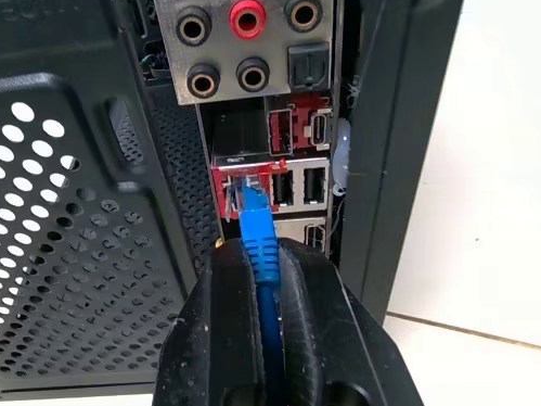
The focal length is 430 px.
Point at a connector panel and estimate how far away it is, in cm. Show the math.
Location: (248, 36)
Edge pixels: (161, 36), (338, 16)
Size in pixels = sqrt((338 - 161)^2 + (36 - 16)^2) = 178 px
Actual size ≈ 3.8 cm
Depth = focal length * actual size / size in pixels = 430 * 3.8 / 178 = 9.2 cm
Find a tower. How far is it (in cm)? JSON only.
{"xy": [16, 115], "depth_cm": 10.0}
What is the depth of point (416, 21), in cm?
8.5
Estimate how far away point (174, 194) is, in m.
0.120
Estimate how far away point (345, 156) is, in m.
0.113
